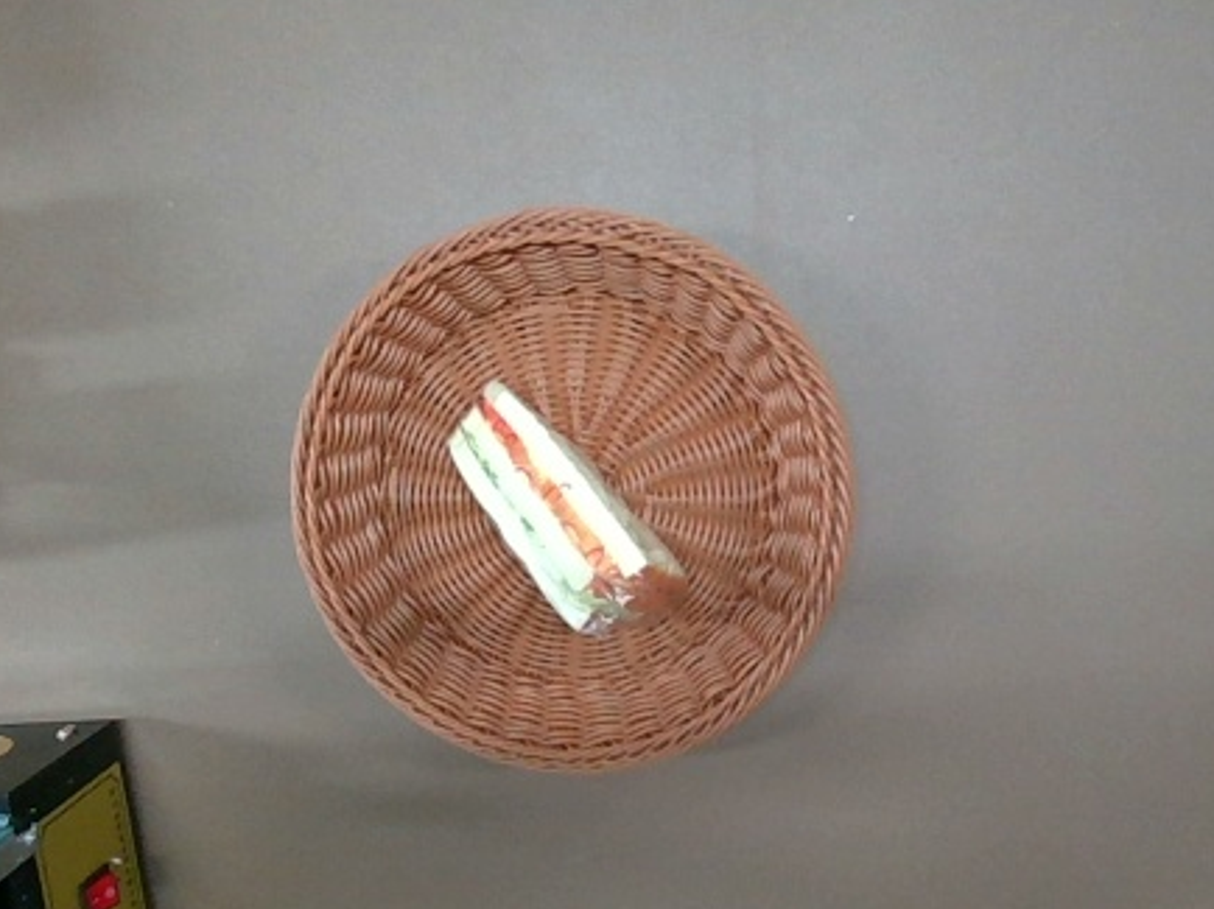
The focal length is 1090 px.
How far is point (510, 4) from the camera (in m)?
0.562
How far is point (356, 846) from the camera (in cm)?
67.0
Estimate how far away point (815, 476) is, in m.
0.574
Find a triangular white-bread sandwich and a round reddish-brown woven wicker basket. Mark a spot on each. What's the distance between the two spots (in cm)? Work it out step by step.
Triangular white-bread sandwich: pixel (558, 513), depth ≈ 52.2 cm
Round reddish-brown woven wicker basket: pixel (751, 353), depth ≈ 57.0 cm
Difference in the image plane ≈ 13.1 cm
Depth difference = 57.0 - 52.2 = 4.8 cm
Total distance = sqrt(difference in the image plane^2 + depth difference^2) = sqrt(13.1^2 + 4.8^2) = 14.0 cm
